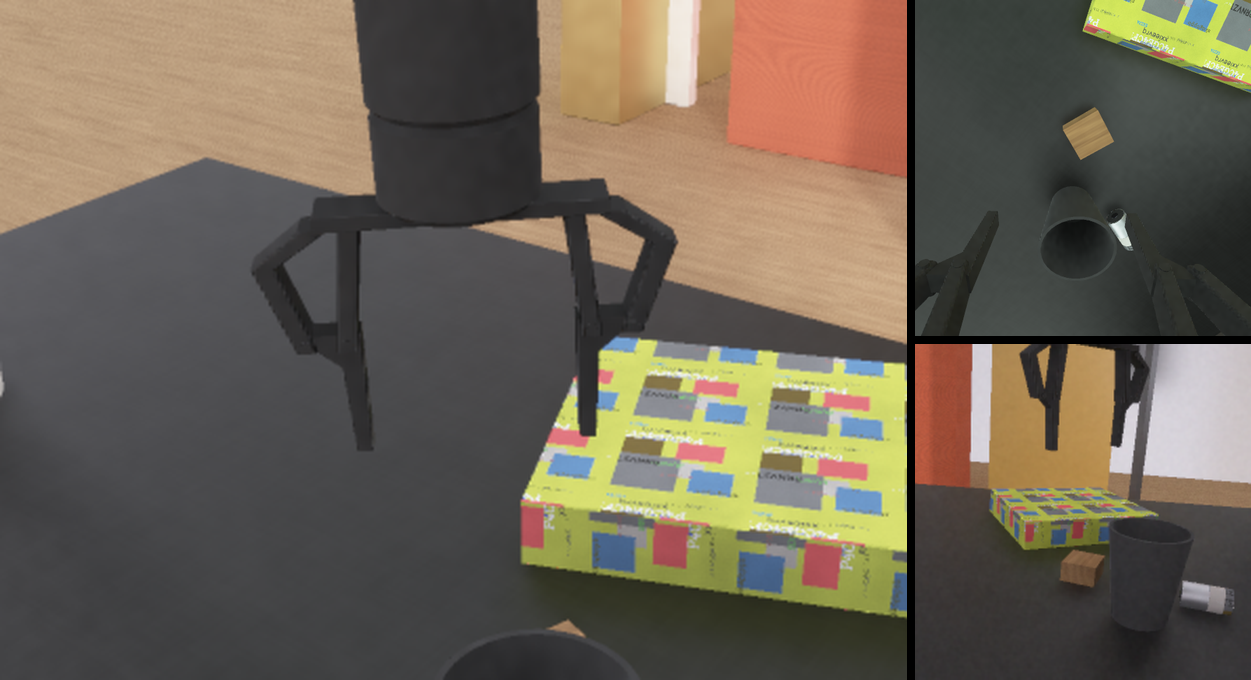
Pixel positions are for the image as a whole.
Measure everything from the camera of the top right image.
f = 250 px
* **foreground pick, the surface at (1039, 14) vs the battery seen at (1119, 227):** The surface at (1039, 14).
* **the block seen at (1088, 133) z-depth:** 26.6 centimetres.
* **the surface at (1032, 330) distance from lens:** 40.1 centimetres.
